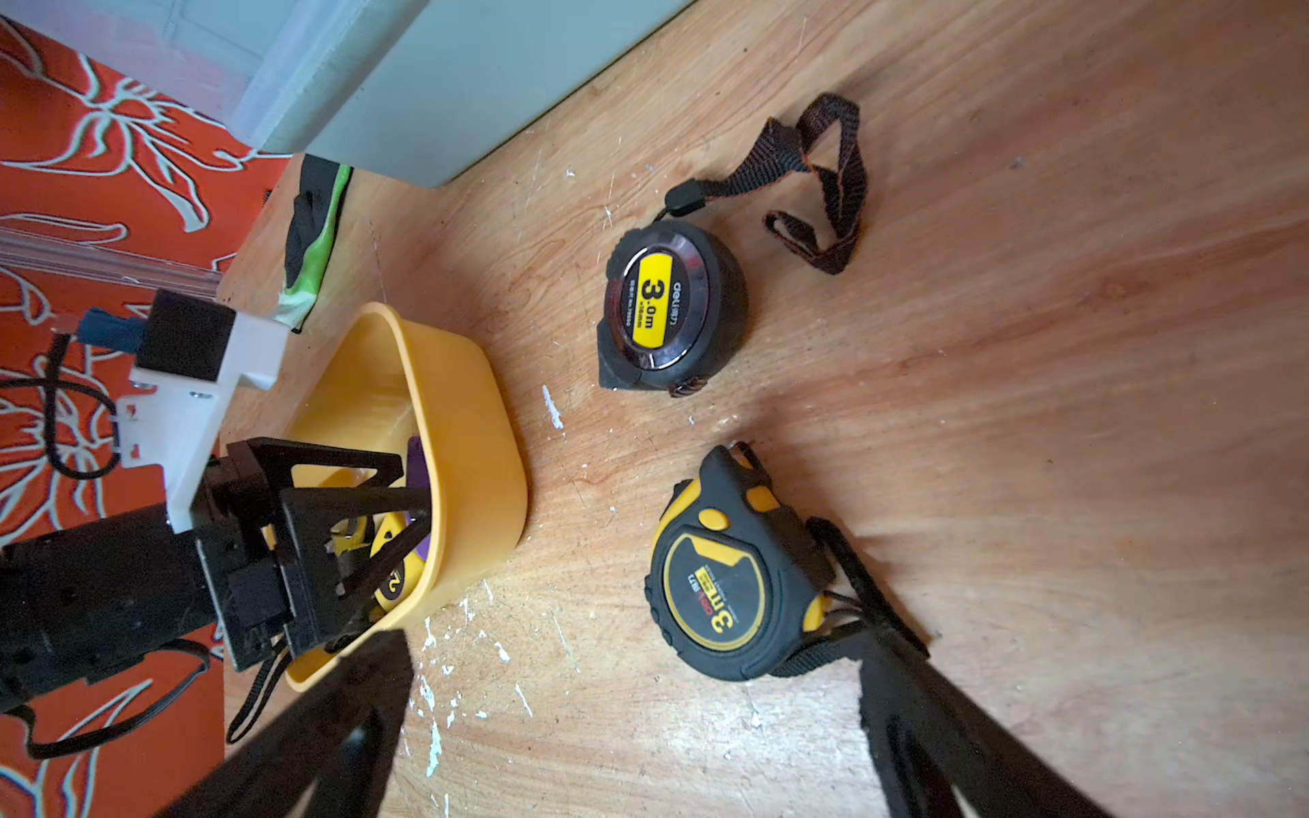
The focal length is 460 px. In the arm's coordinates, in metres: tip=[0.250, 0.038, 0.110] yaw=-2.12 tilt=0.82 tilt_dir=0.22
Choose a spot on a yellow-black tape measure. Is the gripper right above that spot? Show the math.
Yellow-black tape measure: at (730, 566)
Spot straight below the gripper: (763, 585)
Error right in the picture ≈ -0.011 m
Error up in the picture ≈ 0.004 m
Picture right, in the arm's axes = (cos(yaw), sin(yaw)) = (cos(-2.12), sin(-2.12)) = (-0.522, -0.853)
Picture up, in the arm's axes = (-sin(yaw), cos(yaw)) = (0.853, -0.522)
Move = error right * picture right + error up * picture up = -0.011 * (-0.522, -0.853) + 0.004 * (0.853, -0.522) = (0.009, 0.007) m
Goal = tip + move = (0.250, 0.038) + (0.009, 0.007) = (0.259, 0.045) m
Distance to move = sqrt(0.009^2 + 0.007^2) = 0.011 m
Lined up (within 0.02 m)? 0.011 < 0.02, so yes
